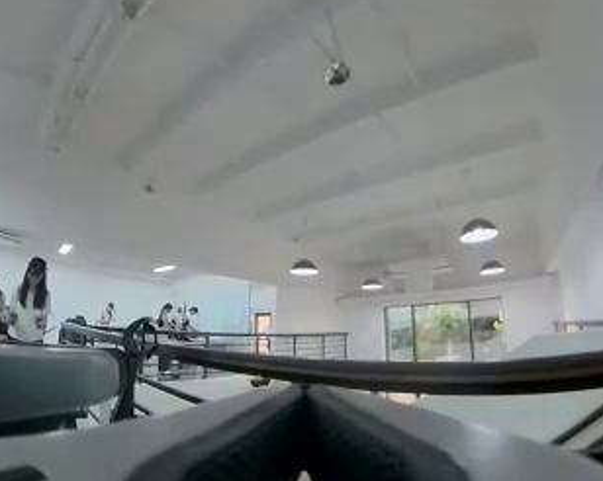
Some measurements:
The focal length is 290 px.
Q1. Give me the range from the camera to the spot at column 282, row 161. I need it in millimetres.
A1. approx. 4713 millimetres

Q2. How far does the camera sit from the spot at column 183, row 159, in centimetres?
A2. approx. 467.2 centimetres

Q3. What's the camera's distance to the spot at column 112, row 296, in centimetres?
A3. approx. 671.6 centimetres

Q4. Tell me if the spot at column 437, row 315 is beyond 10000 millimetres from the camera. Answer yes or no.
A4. no

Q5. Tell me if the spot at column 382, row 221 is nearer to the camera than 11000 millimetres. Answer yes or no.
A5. yes

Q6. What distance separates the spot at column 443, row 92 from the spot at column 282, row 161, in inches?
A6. approx. 103.2 inches

